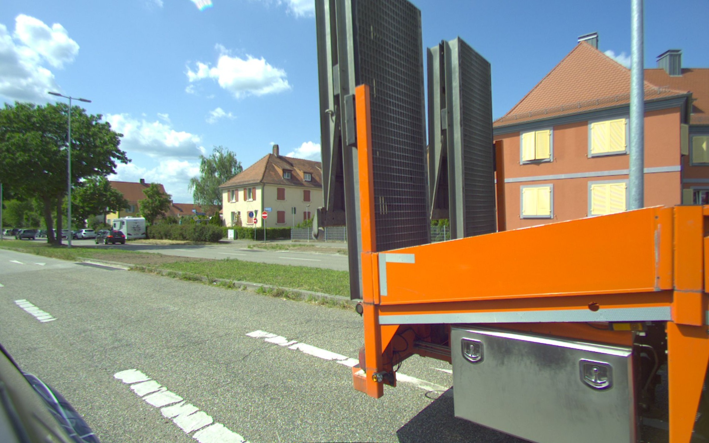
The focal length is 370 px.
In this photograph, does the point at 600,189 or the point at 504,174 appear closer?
the point at 504,174

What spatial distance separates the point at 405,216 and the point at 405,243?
1.87 metres

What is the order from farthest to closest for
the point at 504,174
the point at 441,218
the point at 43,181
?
the point at 43,181
the point at 441,218
the point at 504,174

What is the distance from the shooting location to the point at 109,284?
971cm

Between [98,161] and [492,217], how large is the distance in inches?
1183

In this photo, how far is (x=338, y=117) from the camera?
2518mm

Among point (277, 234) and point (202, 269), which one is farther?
point (277, 234)

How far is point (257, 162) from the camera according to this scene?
47.8 m

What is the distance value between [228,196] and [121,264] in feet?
111

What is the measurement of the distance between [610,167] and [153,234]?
145 ft

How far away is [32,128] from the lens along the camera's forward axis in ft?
84.7

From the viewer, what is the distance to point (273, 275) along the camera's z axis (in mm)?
9375

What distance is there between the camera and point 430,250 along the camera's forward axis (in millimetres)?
19413

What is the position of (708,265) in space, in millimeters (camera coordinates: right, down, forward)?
(1247, 154, 1277)

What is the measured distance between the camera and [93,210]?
58.7 metres

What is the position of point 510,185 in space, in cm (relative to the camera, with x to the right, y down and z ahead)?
(182, -38, 415)

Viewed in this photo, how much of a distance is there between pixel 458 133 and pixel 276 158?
46.5 meters

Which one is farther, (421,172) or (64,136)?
(421,172)

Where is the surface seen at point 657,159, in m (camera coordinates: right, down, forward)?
(12.88, -2.47, 15.39)

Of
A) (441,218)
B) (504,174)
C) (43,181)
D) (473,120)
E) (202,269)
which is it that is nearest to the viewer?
(473,120)

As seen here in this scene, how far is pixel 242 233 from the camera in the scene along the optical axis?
128 feet

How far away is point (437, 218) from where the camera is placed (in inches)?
946

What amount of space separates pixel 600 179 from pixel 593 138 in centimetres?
188
